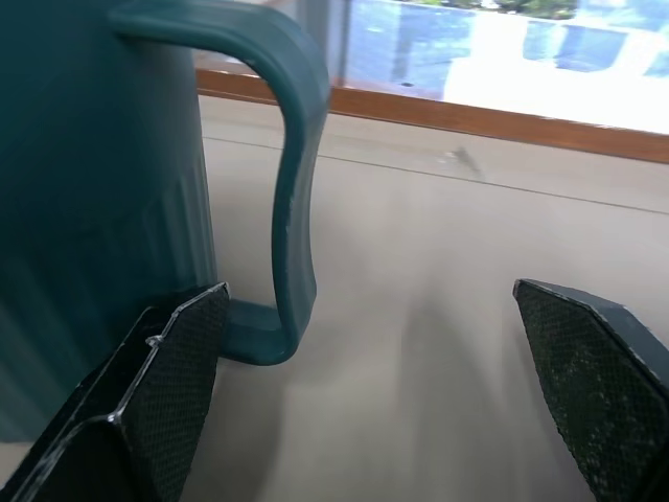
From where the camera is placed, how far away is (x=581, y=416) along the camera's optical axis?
7.3cm

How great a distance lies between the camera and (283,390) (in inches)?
3.95

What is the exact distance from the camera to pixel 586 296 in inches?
3.11

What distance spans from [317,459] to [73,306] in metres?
0.058

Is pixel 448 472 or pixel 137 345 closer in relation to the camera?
pixel 137 345

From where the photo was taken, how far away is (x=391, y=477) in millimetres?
88

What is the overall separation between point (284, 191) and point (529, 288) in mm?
61

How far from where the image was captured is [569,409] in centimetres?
7.7

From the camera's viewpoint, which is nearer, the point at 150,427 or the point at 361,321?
the point at 150,427

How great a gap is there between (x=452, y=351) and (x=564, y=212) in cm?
11.7

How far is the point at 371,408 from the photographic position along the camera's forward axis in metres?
0.100

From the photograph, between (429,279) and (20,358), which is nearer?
(20,358)

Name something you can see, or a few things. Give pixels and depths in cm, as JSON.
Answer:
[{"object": "loop handle", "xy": [289, 188], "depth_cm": 7.4}]

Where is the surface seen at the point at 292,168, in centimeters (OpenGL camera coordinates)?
(-0.6, 1.4, -7.2)

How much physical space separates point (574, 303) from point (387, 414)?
0.161 ft

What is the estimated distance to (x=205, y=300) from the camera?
78 millimetres

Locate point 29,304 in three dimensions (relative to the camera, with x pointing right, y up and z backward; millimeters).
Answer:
(-51, -9, -70)

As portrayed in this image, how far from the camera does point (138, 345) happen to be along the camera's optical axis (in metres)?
0.064
